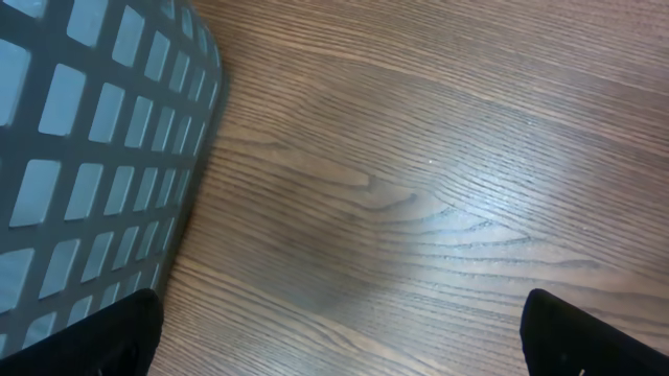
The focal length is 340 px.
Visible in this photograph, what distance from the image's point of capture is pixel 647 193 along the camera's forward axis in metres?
0.255

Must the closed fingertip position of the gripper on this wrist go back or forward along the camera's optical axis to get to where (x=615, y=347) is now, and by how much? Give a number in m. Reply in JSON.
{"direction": "back", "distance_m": 0.031}

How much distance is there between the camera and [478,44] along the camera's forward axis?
27.1cm

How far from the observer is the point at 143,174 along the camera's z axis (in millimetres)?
191

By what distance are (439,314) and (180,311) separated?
22.1 centimetres

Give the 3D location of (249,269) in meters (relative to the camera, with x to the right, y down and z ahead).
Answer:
(-0.074, 0.069, 0.289)

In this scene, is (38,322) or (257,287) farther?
(257,287)

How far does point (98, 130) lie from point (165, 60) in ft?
0.184

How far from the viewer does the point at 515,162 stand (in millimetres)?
266

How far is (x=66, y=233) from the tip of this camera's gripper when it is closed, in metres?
0.129

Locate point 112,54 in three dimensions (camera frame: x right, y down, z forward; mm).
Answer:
(-95, -57, 143)

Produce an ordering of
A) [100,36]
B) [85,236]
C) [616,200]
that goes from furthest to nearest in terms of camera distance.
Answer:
[616,200] > [85,236] > [100,36]

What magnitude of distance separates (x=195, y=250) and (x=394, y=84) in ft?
0.724

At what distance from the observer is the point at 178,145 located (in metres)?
0.219

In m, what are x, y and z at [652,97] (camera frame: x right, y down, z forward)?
(0.241, -0.070, 0.256)

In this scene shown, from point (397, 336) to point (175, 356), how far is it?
0.640ft

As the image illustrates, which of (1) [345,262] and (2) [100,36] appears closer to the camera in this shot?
(2) [100,36]

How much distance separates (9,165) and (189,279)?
0.659 feet

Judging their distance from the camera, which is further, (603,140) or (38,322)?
(603,140)

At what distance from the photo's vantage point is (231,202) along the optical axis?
29.2cm

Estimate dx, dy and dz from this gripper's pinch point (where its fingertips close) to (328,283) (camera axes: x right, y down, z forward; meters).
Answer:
(-0.005, 0.044, 0.186)

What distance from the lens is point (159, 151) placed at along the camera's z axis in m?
0.199

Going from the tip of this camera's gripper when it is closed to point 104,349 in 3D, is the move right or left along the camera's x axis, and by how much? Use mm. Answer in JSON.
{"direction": "left", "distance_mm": 49}

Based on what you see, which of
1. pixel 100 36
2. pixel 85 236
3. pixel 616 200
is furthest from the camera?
pixel 616 200

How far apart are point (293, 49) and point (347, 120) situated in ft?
0.254

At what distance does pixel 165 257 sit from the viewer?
0.262m

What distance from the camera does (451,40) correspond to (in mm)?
274
